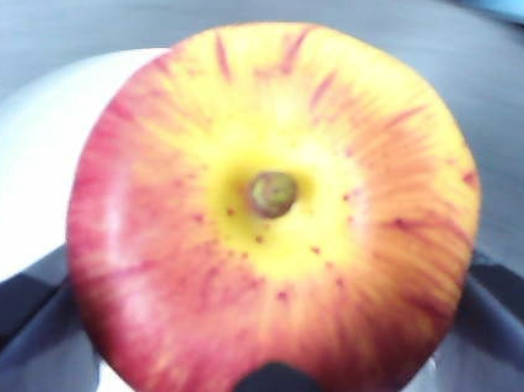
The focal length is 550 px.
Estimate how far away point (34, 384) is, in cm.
10.7
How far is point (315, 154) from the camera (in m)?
0.095
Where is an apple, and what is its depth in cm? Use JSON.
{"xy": [275, 201], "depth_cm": 9.0}
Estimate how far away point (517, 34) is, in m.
0.268
